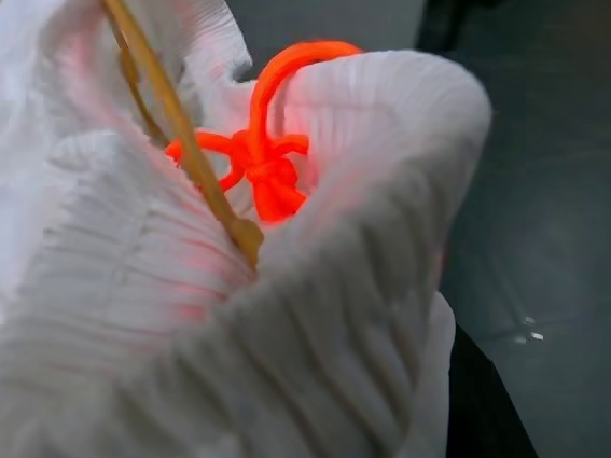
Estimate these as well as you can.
### In this picture, how far from the camera is the spot at pixel 388,263? I need it in centimetres.
7.2

### How far is the spot at pixel 11,439 to the spot at pixel 388,263? I need it in centimetres.
6.1

### What depth would a depth sensor at the camera report for the spot at pixel 241,370? I need it in centimetres.
6.3

### Can you tell how far the spot at pixel 353,438 is from the camera? I need it in centimetres.
7.0

### So how far away from us is the spot at pixel 373,446 in this picture? I need it in centimetres.
7.1

### What's the depth to the spot at pixel 11,439? I need it in centimetres.
5.9

